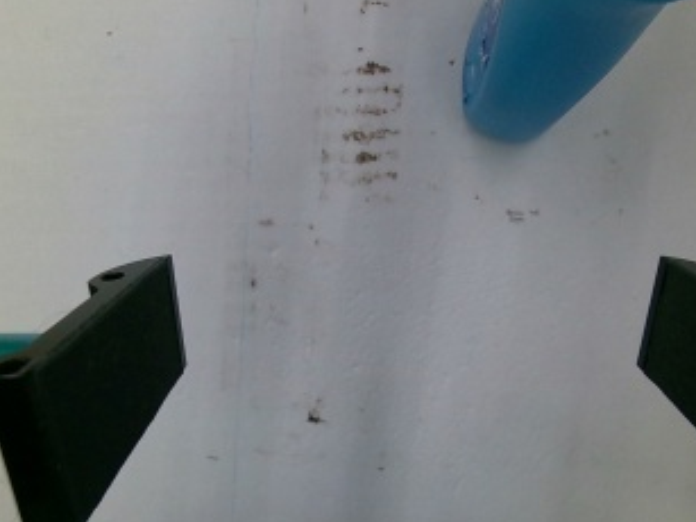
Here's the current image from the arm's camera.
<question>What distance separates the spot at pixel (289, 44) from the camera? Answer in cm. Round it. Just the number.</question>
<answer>25</answer>
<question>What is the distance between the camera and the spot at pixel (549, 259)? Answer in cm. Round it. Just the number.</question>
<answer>24</answer>
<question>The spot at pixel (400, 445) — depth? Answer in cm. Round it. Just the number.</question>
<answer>25</answer>
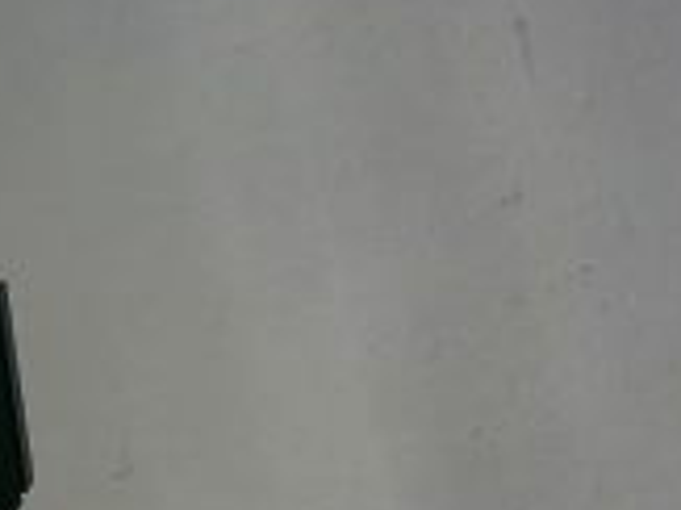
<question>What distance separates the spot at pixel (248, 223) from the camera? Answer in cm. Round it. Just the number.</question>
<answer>24</answer>
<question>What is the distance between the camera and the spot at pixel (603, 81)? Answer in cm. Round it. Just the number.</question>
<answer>23</answer>
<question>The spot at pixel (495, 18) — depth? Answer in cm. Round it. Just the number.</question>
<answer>23</answer>
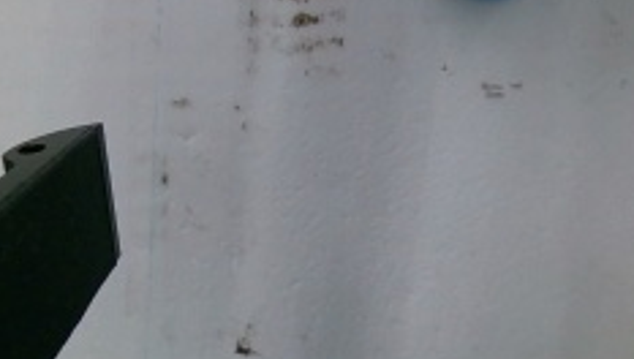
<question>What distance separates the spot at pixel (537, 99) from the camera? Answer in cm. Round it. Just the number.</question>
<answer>23</answer>
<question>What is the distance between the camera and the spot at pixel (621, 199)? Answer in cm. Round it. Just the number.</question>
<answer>23</answer>
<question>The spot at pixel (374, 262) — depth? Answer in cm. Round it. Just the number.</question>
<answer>24</answer>
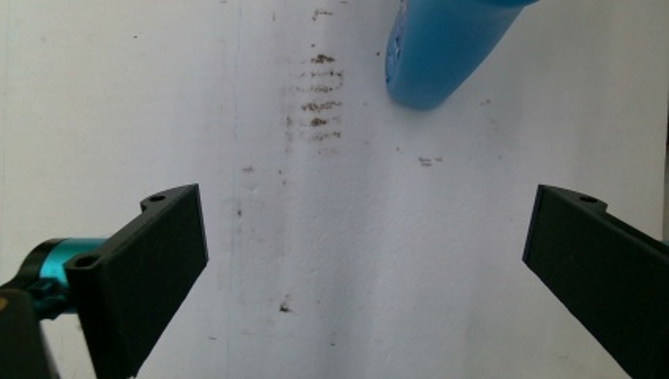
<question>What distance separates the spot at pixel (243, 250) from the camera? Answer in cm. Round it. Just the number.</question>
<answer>25</answer>
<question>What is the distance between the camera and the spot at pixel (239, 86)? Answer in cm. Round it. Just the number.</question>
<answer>25</answer>
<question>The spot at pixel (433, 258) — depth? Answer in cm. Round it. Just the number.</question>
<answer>24</answer>
